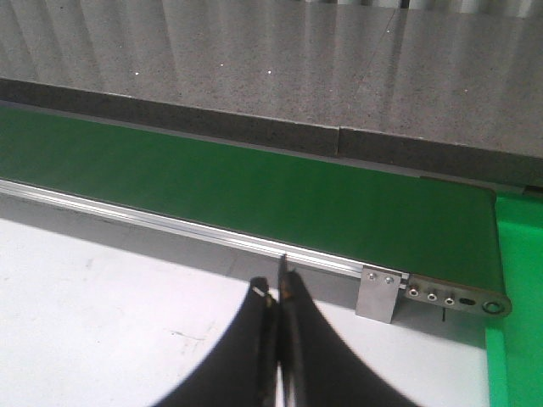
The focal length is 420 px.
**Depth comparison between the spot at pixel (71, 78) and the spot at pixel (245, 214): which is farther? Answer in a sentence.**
The spot at pixel (71, 78) is the farther one.

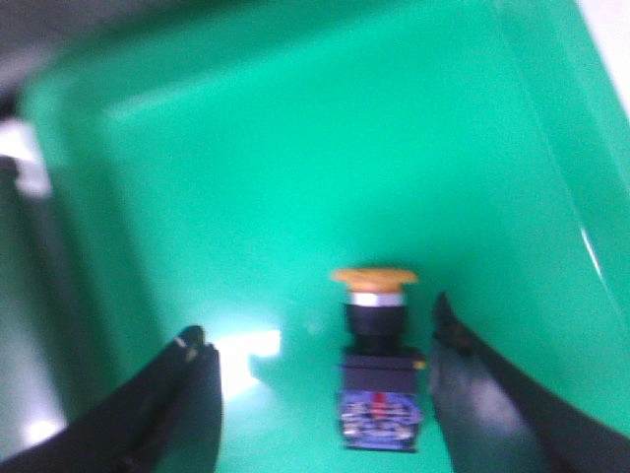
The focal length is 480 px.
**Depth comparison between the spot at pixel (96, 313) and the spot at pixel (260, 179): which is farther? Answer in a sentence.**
The spot at pixel (260, 179) is the farther one.

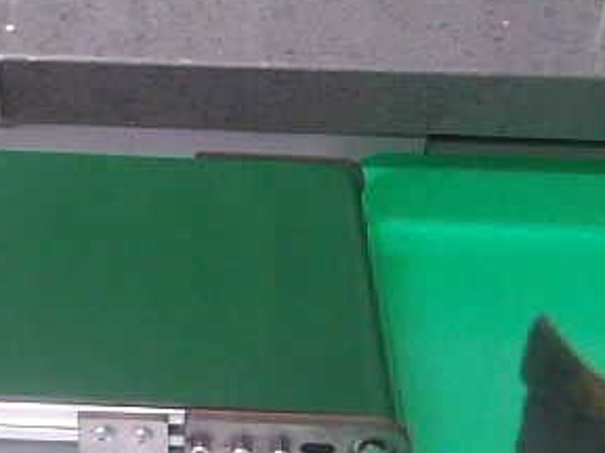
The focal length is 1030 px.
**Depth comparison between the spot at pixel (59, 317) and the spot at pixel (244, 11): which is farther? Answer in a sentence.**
The spot at pixel (244, 11) is the farther one.

